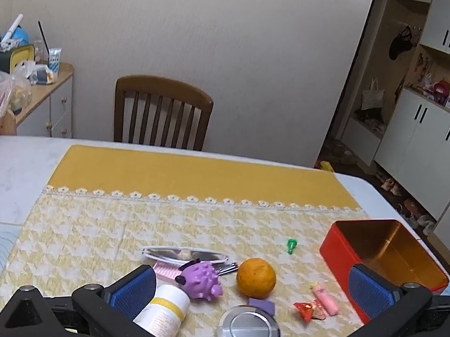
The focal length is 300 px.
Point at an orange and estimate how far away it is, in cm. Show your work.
Position in the image: (256, 277)
Edge pixels: (236, 274), (276, 282)
Size in the image = √((276 − 236)² + (282 − 274)²) = 41 px
Actual size ≈ 5.4 cm
Distance from the camera = focal length × actual size ÷ size in the image = 300 × 5.4 ÷ 41 = 39.5 cm
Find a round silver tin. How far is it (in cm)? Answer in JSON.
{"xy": [249, 330], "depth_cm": 32.7}
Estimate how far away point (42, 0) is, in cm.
80.2
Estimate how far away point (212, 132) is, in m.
1.411
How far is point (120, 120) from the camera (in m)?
1.212
